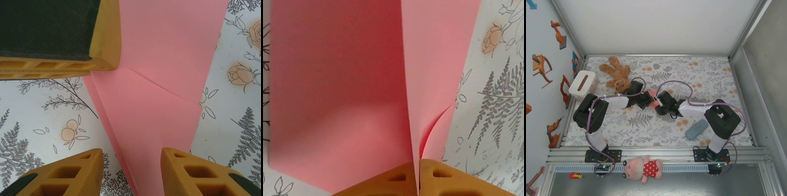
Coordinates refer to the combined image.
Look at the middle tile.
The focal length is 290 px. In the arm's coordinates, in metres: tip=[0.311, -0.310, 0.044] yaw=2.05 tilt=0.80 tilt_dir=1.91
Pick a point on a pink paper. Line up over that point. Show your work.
Pink paper: pixel (344, 39)
Going straight down, the gripper lands at: (363, 130)
Gap right in the picture ≈ -0.002 m
Gap up in the picture ≈ 0.040 m
Picture right, in the arm's axes = (cos(yaw), sin(yaw)) = (cos(2.05), sin(2.05)) = (-0.461, 0.887)
Picture up, in the arm's axes = (-sin(yaw), cos(yaw)) = (-0.887, -0.461)
Move = gap right · picture right + gap up · picture up = -0.002 · (-0.461, 0.887) + 0.040 · (-0.887, -0.461) = (-0.035, -0.020) m
Goal = tip + move = (0.311, -0.310) + (-0.035, -0.020) = (0.276, -0.330) m
Distance to move = √((-0.035)² + (-0.020)²) = 0.040 m
Lined up already (within 0.02 m)? 0.040 ≥ 0.02, so no
